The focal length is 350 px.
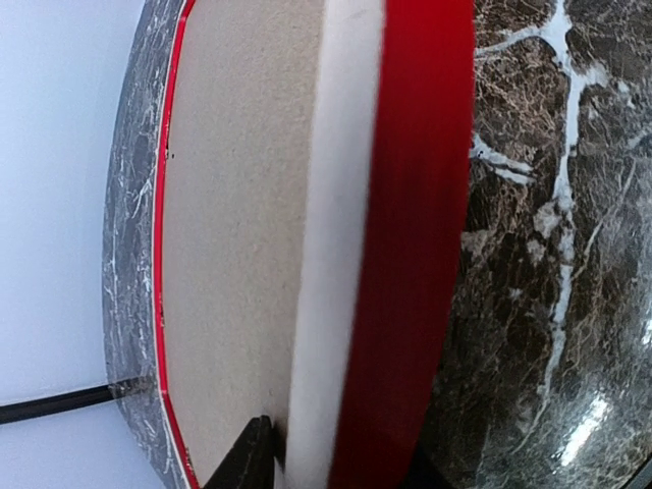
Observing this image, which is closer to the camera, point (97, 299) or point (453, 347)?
point (453, 347)

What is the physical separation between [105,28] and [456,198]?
63.7 centimetres

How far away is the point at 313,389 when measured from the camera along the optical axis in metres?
0.061

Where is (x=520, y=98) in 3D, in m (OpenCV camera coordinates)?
(0.087, -0.063, 0.123)

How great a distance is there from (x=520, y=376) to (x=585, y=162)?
95 millimetres

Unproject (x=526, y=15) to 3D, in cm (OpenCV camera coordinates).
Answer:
(9.4, -10.3, 11.4)

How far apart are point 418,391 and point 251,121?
11.0 centimetres

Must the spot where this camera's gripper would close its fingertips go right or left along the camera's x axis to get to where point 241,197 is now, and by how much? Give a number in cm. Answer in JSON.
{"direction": "left", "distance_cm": 3.1}

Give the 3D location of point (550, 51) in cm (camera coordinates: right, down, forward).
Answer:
(10.0, -8.3, 11.0)

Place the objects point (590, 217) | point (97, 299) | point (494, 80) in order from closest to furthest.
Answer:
point (590, 217), point (494, 80), point (97, 299)

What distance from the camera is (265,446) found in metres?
0.077

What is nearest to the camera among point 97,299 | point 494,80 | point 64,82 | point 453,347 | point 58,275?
point 494,80

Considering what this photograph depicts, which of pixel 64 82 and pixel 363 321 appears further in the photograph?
pixel 64 82

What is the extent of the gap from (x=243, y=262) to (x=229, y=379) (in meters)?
0.054

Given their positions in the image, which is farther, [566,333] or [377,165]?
[566,333]

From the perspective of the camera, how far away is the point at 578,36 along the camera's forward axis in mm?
100

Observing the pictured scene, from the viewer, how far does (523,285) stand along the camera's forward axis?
129 mm

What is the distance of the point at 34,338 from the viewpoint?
1.734 feet

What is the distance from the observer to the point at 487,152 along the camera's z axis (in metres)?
0.136

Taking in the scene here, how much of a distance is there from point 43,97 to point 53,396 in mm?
633

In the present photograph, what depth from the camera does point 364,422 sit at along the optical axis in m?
0.060

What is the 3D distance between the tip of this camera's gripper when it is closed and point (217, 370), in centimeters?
7.9

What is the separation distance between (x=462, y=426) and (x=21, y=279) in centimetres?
70.1

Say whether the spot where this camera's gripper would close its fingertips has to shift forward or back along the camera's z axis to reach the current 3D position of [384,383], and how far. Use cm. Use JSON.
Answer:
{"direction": "back", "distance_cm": 3.3}

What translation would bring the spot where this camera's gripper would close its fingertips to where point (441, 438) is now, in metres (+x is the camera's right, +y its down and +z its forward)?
(0.062, 0.046, 0.062)

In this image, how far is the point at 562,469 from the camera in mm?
110

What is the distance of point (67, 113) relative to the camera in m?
0.451
